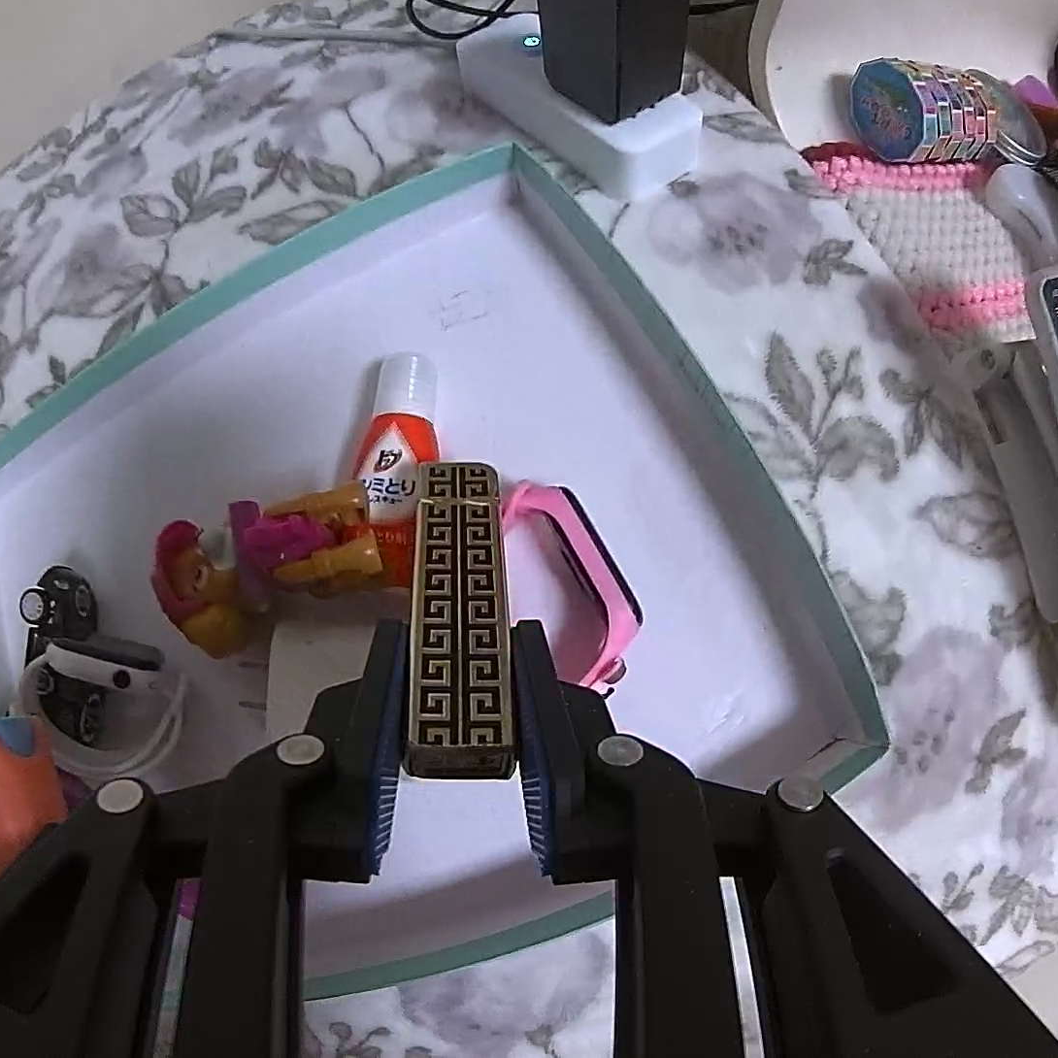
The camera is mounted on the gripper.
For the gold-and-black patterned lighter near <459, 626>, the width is 2 centimeters.
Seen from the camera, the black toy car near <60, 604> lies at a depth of 17 centimeters.
